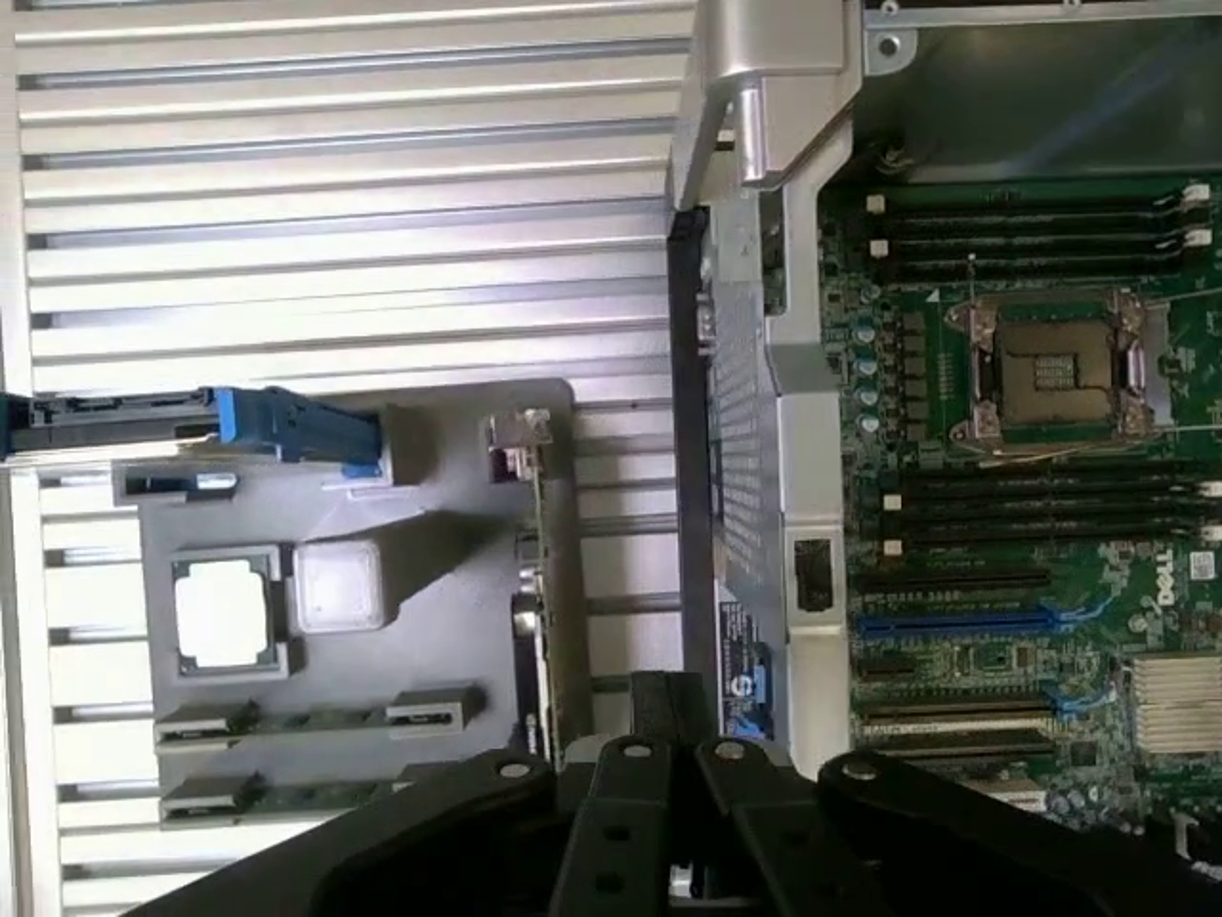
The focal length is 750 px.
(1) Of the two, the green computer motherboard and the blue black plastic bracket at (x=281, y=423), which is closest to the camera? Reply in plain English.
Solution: It's the blue black plastic bracket.
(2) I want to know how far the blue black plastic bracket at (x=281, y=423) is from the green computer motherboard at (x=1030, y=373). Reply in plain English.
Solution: They're about 0.325 m apart.
